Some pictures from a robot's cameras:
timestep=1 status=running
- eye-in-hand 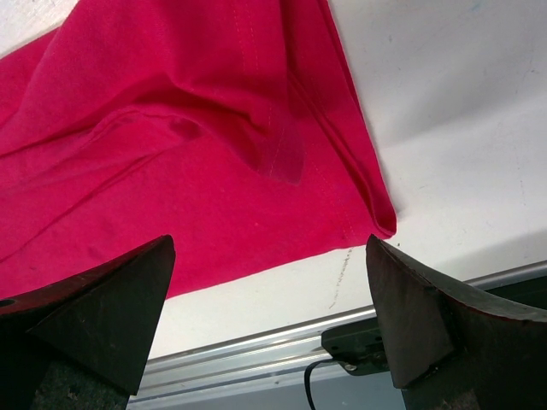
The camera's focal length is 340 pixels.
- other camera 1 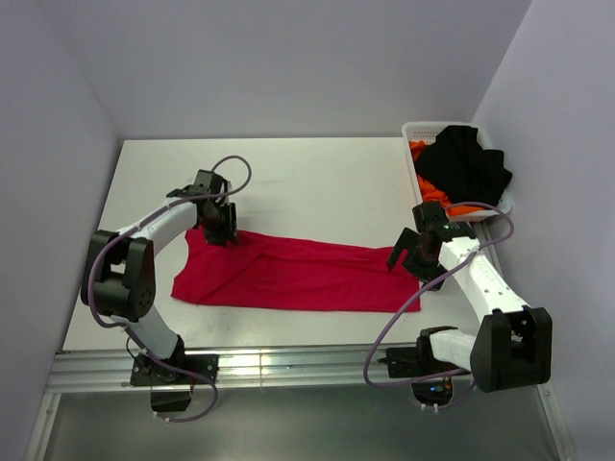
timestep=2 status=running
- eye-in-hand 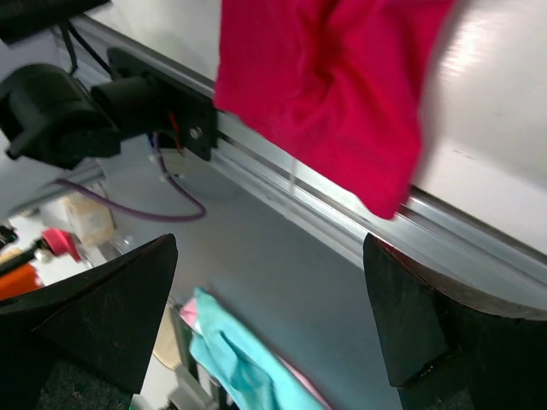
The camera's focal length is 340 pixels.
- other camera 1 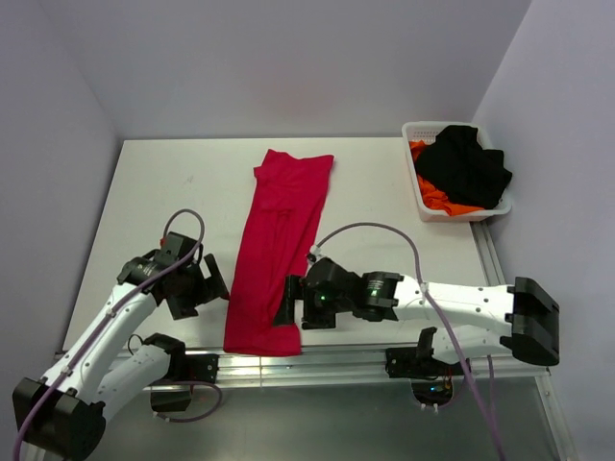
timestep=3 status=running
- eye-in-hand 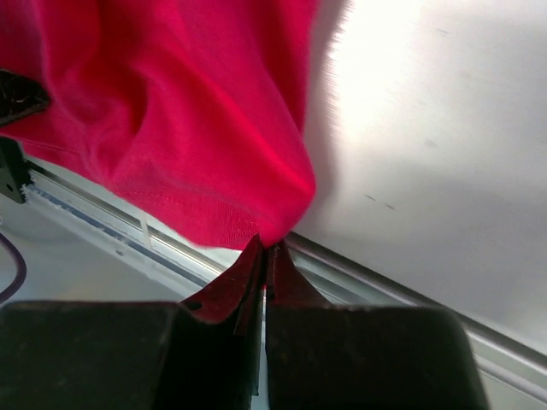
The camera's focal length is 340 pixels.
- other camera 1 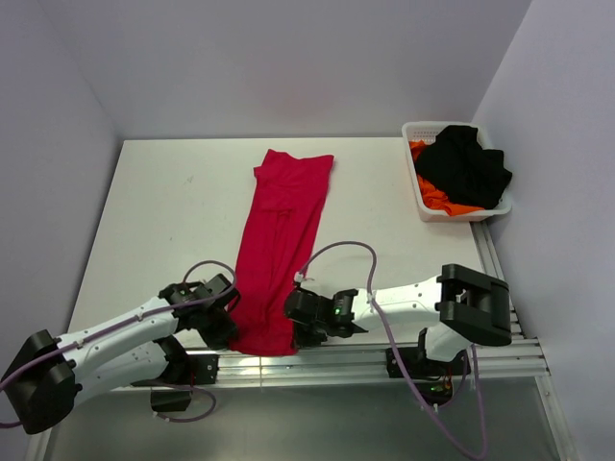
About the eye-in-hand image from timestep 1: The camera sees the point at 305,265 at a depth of 24.9 cm.
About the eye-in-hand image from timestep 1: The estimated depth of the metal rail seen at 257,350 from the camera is 33.2 cm.
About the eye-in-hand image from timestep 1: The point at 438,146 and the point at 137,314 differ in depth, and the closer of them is the point at 137,314.
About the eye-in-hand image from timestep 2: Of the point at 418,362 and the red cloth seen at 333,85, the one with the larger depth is the red cloth seen at 333,85.
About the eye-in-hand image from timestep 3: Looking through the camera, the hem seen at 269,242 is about 13.5 cm away.
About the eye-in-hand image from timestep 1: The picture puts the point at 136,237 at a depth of 24.6 cm.
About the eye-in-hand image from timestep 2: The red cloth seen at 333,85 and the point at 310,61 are 2.1 cm apart.
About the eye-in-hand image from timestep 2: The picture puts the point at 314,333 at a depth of 38.4 cm.
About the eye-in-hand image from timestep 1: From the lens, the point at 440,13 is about 14.2 cm away.
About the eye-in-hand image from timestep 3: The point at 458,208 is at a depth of 10.9 cm.
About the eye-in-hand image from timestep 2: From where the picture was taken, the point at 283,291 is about 39.3 cm away.
